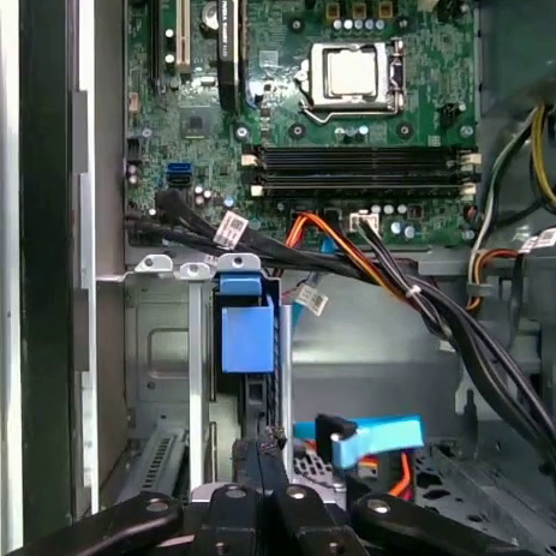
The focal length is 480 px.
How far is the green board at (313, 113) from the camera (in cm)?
33.7
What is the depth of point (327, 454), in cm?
14.6
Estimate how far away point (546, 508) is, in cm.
25.5
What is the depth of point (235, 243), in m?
0.265
